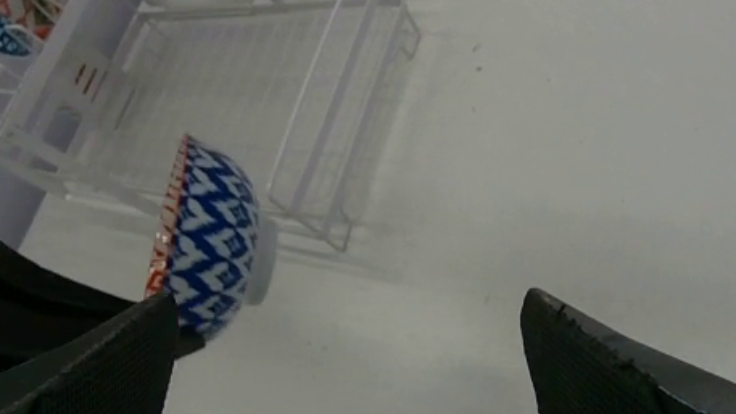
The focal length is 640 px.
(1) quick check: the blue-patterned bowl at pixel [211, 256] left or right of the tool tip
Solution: left
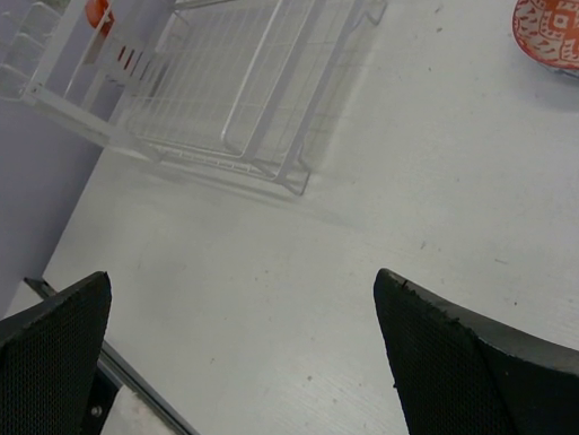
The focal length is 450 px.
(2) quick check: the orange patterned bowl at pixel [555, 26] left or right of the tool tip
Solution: right
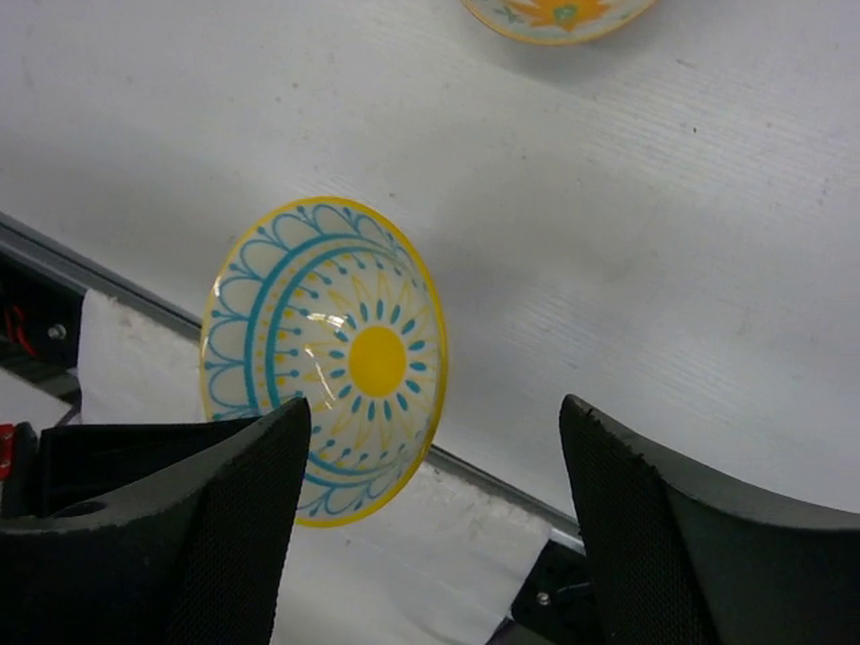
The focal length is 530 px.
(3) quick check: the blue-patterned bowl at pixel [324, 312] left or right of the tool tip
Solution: left
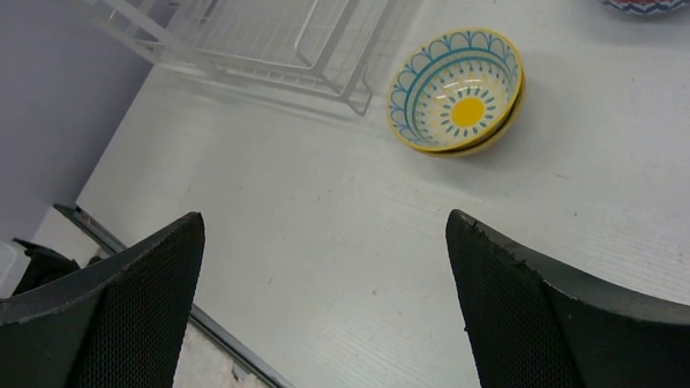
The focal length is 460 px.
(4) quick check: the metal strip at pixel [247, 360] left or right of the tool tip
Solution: left
